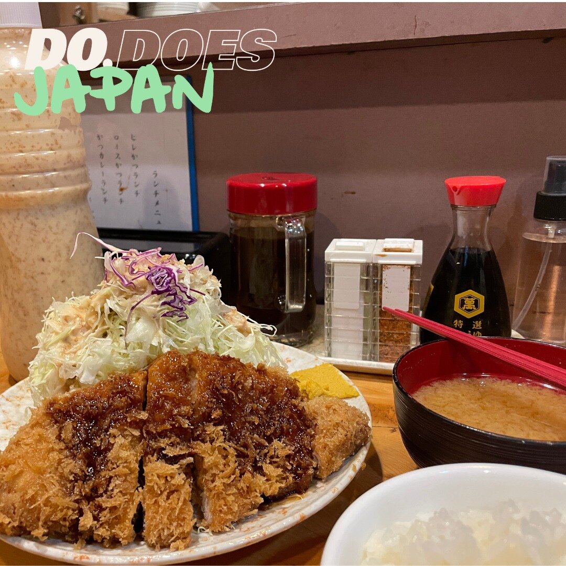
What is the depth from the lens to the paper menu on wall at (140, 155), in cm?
65.1
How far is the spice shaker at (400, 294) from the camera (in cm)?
48.8
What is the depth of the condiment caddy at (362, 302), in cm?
49.5
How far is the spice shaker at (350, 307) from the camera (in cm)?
49.8
